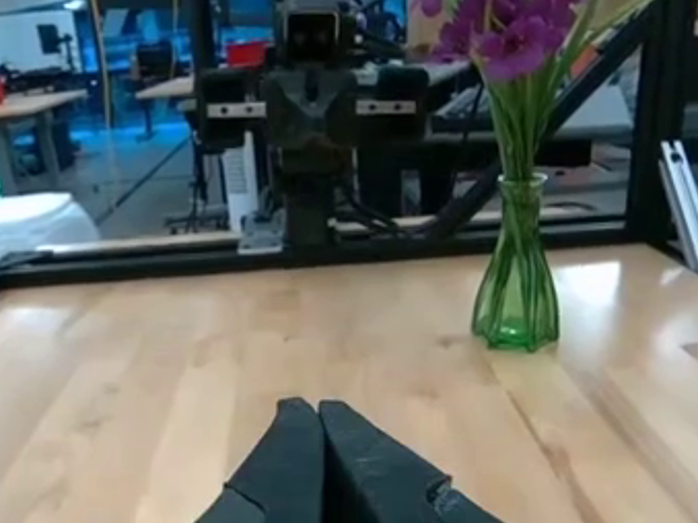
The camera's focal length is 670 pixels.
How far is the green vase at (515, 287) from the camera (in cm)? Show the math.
Real span ≈ 12.8 cm
Endpoints: (515, 182), (515, 349)
Span in pixels = 349 − 182 = 167 px
Depth = focal length × real span ÷ span in pixels = 670 × 12.8 ÷ 167 = 51.4 cm
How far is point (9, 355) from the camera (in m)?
0.60
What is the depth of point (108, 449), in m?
0.44
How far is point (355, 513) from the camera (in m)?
0.08
